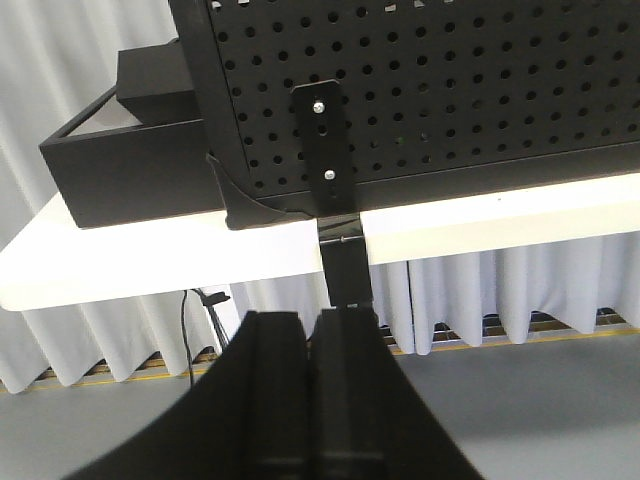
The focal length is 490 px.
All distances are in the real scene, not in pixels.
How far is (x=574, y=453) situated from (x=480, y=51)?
1058 mm

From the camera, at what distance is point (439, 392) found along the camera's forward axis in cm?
122.9

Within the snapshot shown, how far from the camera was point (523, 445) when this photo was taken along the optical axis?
42.22 inches

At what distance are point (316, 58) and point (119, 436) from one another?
1.25 m

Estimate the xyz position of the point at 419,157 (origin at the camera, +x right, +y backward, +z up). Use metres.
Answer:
(0.073, -0.322, 0.040)

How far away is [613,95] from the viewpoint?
0.30 metres

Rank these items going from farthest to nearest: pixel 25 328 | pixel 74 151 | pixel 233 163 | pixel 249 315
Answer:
pixel 25 328 → pixel 74 151 → pixel 233 163 → pixel 249 315

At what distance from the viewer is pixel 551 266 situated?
1.26m

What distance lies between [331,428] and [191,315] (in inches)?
52.50

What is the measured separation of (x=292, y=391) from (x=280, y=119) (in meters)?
0.24

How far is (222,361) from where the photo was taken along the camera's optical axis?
9.2 centimetres

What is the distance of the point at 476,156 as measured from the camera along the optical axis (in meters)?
0.32

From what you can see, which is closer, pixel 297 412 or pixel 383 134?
pixel 297 412

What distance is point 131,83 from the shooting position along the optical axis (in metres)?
0.36

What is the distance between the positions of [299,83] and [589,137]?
0.19 m

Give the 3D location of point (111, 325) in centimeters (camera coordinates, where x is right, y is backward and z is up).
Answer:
(-53.3, -134.5, -29.0)

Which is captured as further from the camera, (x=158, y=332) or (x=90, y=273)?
(x=158, y=332)

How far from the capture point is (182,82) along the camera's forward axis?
1.149 ft

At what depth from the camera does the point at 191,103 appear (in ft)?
1.18

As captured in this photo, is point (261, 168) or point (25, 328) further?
point (25, 328)

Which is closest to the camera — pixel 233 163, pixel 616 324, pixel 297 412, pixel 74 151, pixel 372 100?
pixel 297 412

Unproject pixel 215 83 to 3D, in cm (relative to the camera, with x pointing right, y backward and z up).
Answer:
(-5.6, -30.0, 8.2)
